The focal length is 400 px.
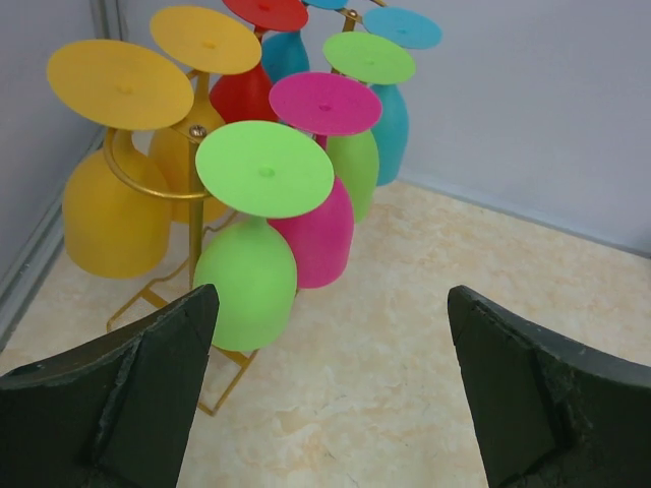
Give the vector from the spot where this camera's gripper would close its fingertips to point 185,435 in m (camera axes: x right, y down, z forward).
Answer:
(-0.045, 0.039, -0.030)

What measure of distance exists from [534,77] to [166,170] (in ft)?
1.908

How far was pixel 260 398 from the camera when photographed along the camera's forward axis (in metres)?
0.478

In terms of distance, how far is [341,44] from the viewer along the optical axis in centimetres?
31.6

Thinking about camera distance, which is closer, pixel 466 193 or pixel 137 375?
pixel 137 375

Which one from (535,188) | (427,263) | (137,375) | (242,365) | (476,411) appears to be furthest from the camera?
(535,188)

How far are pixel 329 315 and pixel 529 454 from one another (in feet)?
1.582

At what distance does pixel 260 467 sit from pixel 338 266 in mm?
254

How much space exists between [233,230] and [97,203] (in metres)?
0.102

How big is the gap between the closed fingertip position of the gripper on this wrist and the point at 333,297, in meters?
0.439

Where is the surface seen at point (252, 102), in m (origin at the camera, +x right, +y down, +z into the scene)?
(-0.074, -0.135, 0.375)

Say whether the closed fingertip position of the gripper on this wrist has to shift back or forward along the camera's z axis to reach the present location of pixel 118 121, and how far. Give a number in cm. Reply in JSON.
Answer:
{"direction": "forward", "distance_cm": 6.0}

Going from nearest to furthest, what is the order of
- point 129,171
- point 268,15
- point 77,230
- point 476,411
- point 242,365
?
point 476,411 < point 129,171 < point 77,230 < point 268,15 < point 242,365

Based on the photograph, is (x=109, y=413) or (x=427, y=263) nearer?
(x=109, y=413)

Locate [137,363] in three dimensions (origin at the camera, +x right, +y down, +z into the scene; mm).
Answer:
(-44, 27, 91)

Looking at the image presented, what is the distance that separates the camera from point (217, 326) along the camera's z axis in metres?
0.293

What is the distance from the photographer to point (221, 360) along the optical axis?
487 millimetres

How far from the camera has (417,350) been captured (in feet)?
1.894

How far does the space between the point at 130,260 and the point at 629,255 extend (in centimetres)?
98.5

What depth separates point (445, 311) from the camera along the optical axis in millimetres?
629

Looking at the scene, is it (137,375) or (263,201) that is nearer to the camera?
(137,375)

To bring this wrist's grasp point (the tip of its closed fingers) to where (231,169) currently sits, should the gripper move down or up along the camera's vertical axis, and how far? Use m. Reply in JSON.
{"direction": "up", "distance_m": 0.059}

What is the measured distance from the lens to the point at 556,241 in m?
0.816

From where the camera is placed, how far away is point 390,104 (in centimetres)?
40.3

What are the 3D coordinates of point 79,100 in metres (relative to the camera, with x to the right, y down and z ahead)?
(-0.131, -0.076, 0.205)

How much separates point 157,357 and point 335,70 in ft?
0.948

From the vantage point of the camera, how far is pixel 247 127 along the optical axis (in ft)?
0.752
